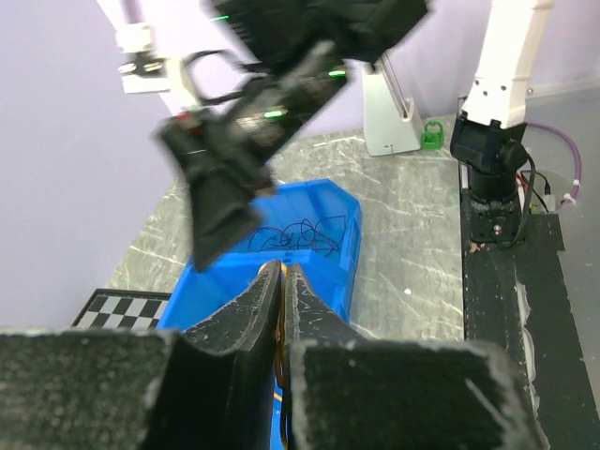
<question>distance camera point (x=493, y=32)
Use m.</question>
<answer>0.420</answer>
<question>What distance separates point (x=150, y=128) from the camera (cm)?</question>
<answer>92.3</answer>
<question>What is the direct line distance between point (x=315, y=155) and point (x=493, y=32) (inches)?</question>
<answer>17.9</answer>
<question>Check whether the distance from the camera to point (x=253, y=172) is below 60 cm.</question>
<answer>yep</answer>
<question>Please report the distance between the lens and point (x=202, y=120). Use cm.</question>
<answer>27.4</answer>
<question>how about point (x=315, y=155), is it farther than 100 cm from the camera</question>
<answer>nope</answer>
